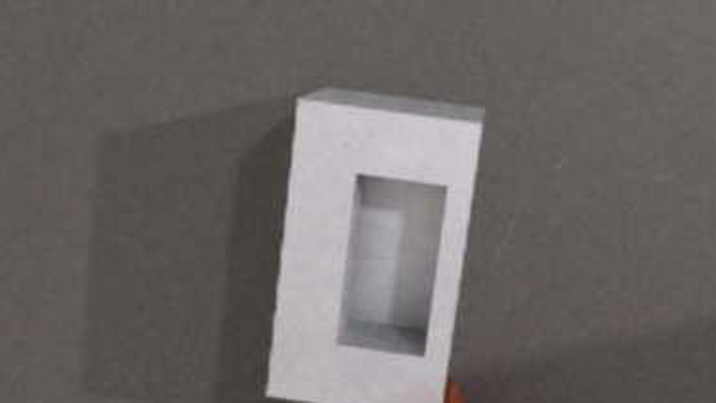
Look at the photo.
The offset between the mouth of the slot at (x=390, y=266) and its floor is 0.031 metres.
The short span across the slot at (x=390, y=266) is 0.026 metres.
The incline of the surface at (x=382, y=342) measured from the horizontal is 89°.
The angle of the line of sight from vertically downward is 11°.
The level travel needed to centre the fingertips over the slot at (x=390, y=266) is 0.036 metres.
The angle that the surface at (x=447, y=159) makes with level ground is 0°.
